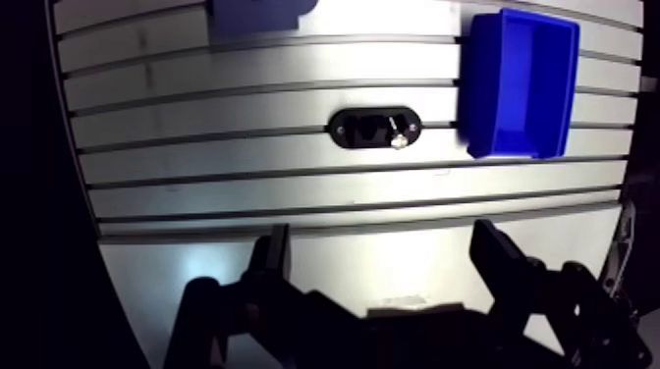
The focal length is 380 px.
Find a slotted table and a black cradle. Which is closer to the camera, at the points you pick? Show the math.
Slotted table: pixel (216, 181), depth ≈ 44.0 cm
Black cradle: pixel (354, 129), depth ≈ 39.9 cm
Compare the depths: 39.9 < 44.0
Closer to the camera: black cradle
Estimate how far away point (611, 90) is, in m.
0.404
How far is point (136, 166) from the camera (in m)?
0.428
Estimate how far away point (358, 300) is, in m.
0.508
